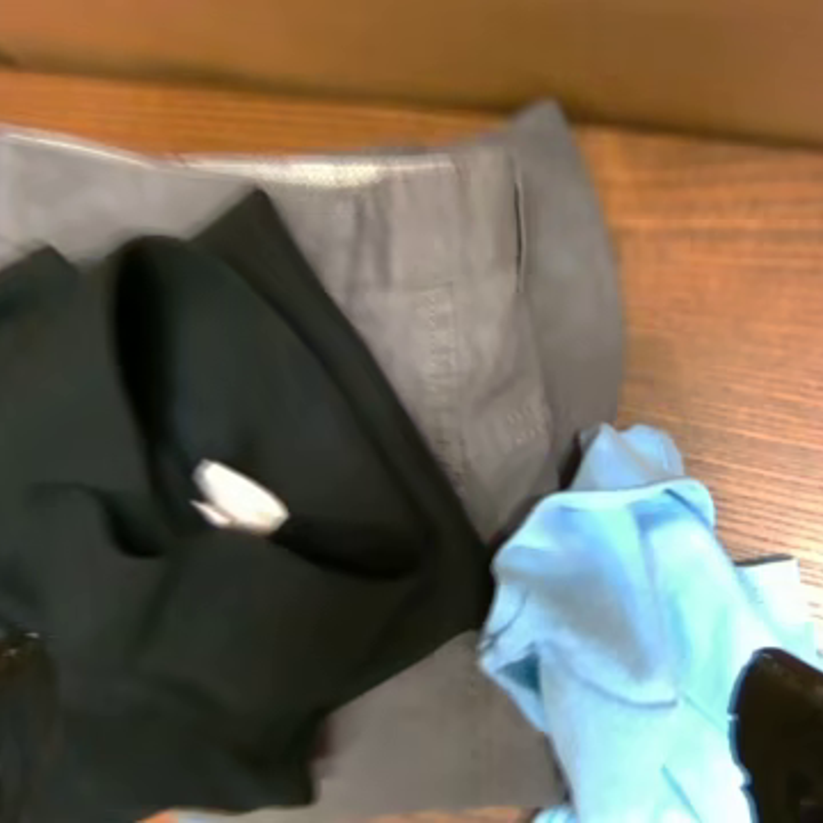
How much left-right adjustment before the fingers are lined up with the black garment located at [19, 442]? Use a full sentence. Centering the tool tip on the black garment located at [19, 442] calls for a sideways translation of 12.0 cm left.
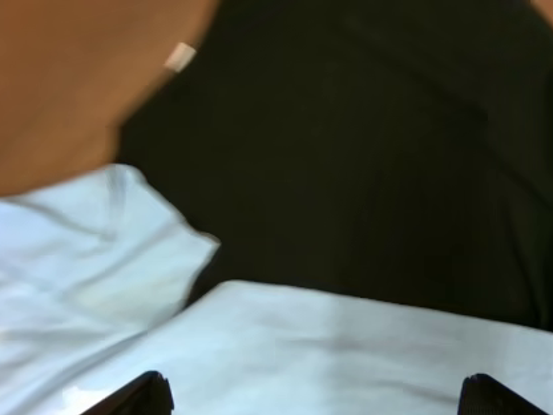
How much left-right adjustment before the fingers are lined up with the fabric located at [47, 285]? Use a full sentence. Centering the tool tip on the fabric located at [47, 285] calls for a sideways translation of 23.5 cm left.
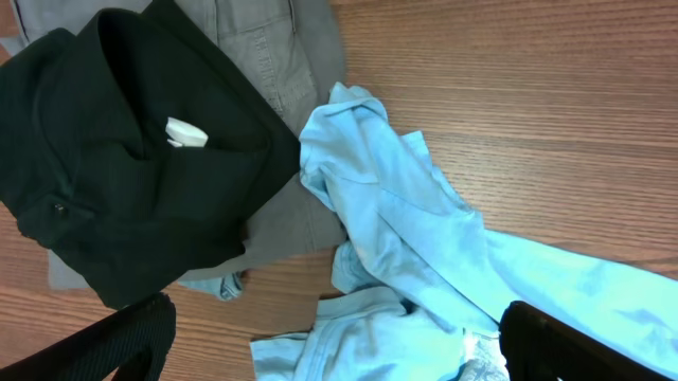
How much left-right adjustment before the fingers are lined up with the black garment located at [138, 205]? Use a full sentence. Centering the tool tip on the black garment located at [138, 205] calls for a sideways translation of 14.9 cm left.
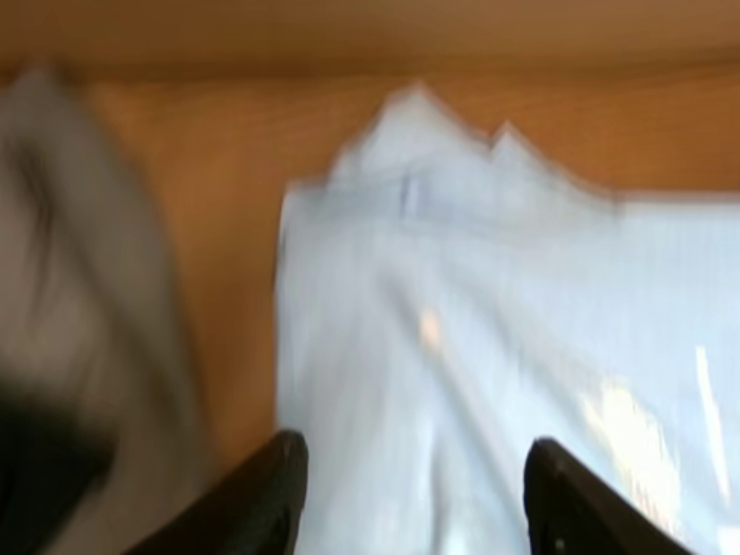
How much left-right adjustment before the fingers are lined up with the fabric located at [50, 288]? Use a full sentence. Centering the tool tip on the fabric located at [50, 288] calls for a sideways translation of 15.9 cm left.
